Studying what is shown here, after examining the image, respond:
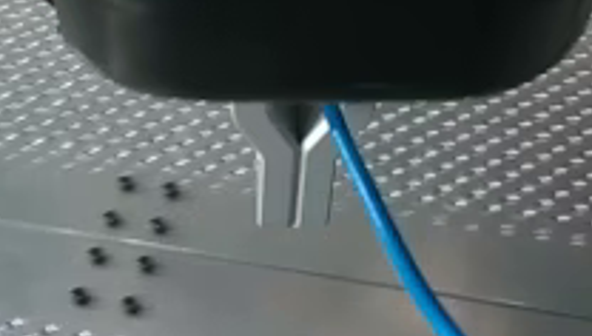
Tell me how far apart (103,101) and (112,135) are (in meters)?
0.04

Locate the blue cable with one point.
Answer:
[411,294]

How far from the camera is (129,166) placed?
559 millimetres

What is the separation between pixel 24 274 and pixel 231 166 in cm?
14.9

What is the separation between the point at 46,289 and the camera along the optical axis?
19.25 inches

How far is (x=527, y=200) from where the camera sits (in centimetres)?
54.8

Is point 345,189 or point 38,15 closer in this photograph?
point 345,189

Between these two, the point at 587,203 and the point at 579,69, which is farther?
the point at 579,69

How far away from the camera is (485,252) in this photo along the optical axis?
52.0cm

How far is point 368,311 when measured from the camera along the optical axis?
486 millimetres

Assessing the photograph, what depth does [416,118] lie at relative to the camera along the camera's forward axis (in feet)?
1.96

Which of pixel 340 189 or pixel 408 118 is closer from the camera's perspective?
pixel 340 189

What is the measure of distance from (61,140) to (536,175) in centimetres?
31.1

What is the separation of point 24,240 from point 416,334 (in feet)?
0.78

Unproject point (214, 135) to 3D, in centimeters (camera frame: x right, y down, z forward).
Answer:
(-5.5, -2.2, 58.1)

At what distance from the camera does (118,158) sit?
1.851 ft

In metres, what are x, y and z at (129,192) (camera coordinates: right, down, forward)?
(-0.106, 0.015, 0.543)

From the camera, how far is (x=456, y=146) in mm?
581
